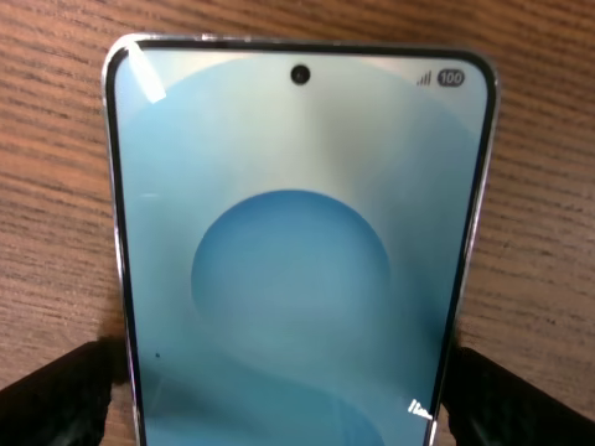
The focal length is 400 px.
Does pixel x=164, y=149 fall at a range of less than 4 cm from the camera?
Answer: No.
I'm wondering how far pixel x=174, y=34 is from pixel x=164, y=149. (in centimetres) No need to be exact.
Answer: 2 cm.
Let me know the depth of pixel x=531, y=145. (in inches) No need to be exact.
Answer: 3 in.
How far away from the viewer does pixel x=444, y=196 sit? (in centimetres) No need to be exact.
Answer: 8 cm.
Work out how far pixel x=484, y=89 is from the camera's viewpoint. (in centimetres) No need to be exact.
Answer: 8 cm.
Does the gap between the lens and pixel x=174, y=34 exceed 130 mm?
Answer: No.
